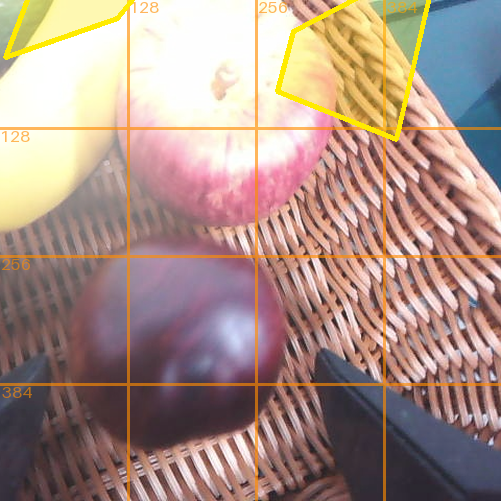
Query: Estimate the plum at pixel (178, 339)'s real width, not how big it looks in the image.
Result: 5.8 centimeters
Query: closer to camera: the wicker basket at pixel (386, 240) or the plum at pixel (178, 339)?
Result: the plum
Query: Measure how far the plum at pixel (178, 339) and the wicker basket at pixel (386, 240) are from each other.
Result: 9.2 centimeters
